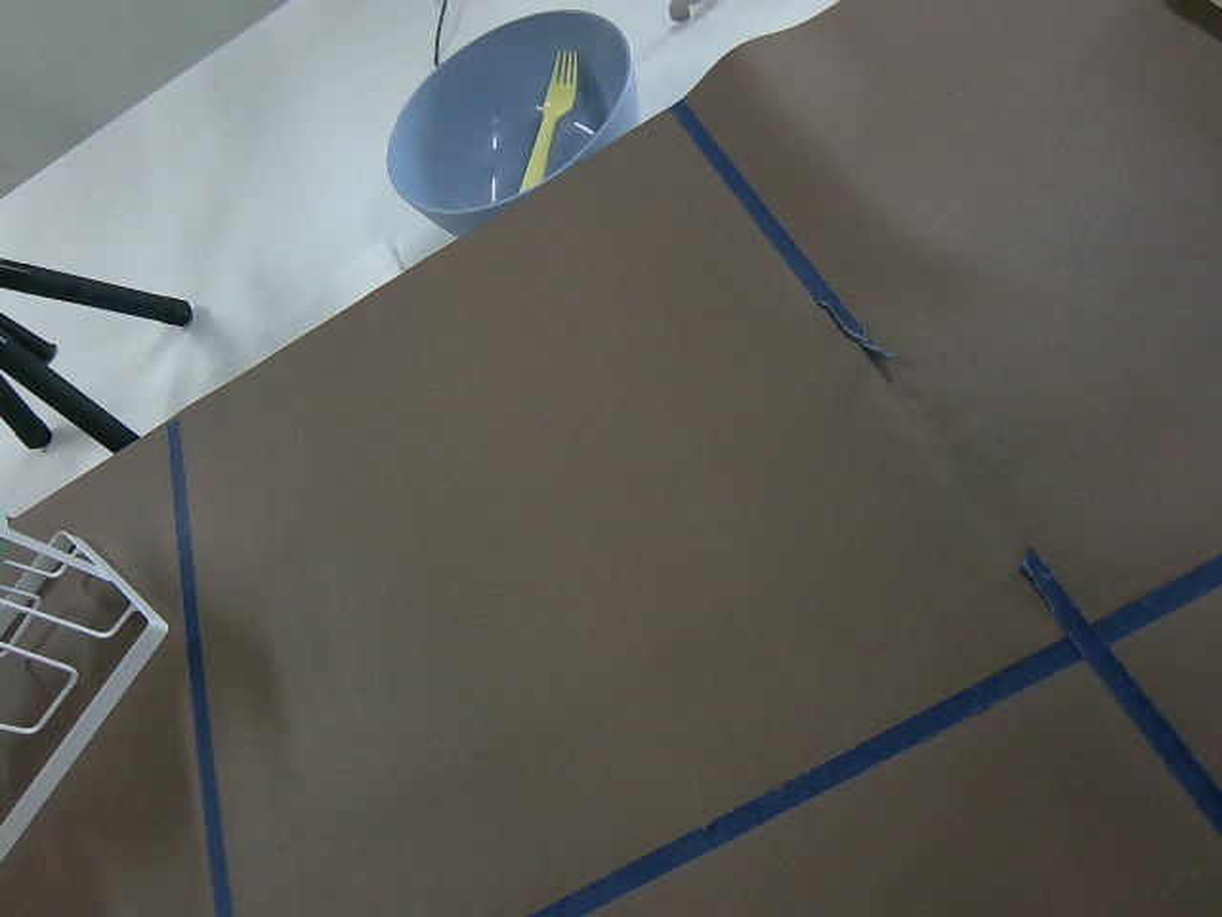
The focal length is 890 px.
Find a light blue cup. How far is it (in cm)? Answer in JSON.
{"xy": [464, 132], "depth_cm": 69.9}
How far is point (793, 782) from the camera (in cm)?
35.4
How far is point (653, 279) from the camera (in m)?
0.499
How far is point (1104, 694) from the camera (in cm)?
32.7
